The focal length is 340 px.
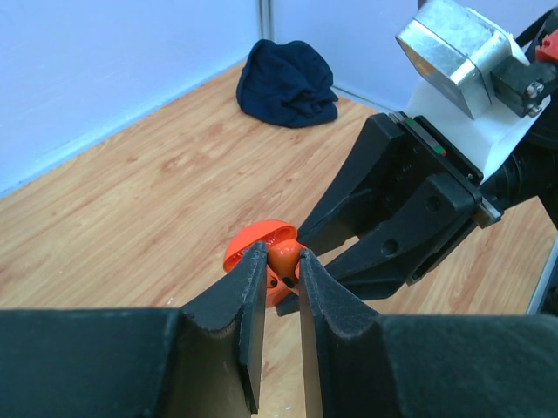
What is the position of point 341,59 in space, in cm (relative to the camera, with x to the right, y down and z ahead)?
(12.9, -34.7, 77.1)

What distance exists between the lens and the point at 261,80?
65.5 centimetres

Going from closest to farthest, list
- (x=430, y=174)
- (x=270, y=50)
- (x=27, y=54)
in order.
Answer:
1. (x=430, y=174)
2. (x=27, y=54)
3. (x=270, y=50)

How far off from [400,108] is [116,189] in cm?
59.7

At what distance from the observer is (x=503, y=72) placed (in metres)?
0.124

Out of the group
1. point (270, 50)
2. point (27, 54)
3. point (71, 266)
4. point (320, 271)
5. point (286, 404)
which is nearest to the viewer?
point (320, 271)

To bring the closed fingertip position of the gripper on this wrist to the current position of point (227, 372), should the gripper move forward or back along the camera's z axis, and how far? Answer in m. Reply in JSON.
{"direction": "back", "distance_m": 0.094}

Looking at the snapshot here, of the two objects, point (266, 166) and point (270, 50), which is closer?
point (266, 166)

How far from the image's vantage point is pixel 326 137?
629mm

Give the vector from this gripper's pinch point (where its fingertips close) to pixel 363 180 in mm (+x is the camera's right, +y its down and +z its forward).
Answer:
(45, -36, 42)

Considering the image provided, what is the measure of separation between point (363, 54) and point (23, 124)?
65.1 centimetres

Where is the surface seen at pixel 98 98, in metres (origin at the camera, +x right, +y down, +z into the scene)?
(-0.341, -0.207, 0.617)

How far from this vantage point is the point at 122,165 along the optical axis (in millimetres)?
588

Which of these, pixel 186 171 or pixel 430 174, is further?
pixel 186 171

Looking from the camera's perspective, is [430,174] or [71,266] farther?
[71,266]

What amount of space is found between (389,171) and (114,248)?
1.377 ft

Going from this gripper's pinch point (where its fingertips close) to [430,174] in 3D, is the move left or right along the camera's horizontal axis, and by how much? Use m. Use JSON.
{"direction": "right", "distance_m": 0.075}

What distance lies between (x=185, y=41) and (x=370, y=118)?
65.1cm

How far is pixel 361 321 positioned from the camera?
7.2cm

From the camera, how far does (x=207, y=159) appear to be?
593 millimetres

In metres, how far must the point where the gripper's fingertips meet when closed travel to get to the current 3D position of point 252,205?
0.382

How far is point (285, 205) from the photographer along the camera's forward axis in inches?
20.71

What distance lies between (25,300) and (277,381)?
0.336 meters

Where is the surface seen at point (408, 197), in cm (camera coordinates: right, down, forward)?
(7.0, -0.8, 19.1)

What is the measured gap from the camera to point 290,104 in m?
0.636

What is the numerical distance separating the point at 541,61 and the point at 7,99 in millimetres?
657

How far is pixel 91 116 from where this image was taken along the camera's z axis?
624 millimetres
